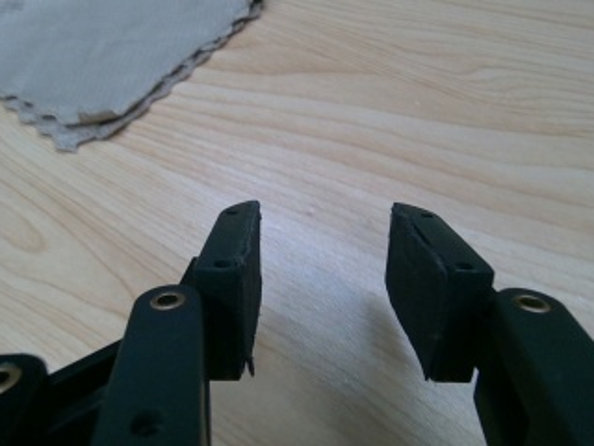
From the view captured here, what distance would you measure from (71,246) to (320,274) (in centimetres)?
8.4

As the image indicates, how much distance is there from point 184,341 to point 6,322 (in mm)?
94

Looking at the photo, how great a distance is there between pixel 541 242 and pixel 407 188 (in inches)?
1.74

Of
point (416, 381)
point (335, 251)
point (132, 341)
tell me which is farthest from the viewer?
point (335, 251)

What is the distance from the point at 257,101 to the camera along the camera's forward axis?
169 mm

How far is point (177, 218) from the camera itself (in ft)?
0.454

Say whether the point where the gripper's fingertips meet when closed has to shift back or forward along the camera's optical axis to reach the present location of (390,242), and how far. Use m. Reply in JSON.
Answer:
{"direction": "back", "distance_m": 0.017}

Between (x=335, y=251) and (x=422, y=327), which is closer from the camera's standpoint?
(x=422, y=327)

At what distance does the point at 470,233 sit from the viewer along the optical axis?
12.9cm

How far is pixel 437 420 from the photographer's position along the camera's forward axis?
0.328ft

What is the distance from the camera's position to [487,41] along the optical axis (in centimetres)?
18.4

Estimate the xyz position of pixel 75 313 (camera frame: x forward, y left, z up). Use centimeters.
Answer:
(12.1, 6.7, -2.7)

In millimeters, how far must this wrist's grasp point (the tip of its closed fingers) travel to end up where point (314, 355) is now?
30

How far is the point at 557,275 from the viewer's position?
119mm

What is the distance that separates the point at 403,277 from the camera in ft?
0.289

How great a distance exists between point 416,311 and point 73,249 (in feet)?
0.367

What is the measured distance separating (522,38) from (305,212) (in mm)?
138

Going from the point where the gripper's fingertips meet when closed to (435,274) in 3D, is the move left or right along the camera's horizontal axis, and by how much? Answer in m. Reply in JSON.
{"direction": "right", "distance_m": 0.017}

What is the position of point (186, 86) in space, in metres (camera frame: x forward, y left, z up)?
(0.177, 0.049, 0.060)

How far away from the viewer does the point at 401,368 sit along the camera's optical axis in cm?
10.7

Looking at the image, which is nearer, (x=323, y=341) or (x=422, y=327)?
(x=422, y=327)

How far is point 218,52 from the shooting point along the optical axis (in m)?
0.190

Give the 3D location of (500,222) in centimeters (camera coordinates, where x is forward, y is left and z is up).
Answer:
(13.1, -6.6, 0.0)

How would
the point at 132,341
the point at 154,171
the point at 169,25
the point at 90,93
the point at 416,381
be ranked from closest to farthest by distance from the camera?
1. the point at 132,341
2. the point at 416,381
3. the point at 154,171
4. the point at 90,93
5. the point at 169,25

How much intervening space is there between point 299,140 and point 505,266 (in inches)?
3.29

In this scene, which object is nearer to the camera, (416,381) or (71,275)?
(416,381)

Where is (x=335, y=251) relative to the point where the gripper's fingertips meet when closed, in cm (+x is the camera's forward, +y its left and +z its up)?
(1.5, -0.4, -0.3)
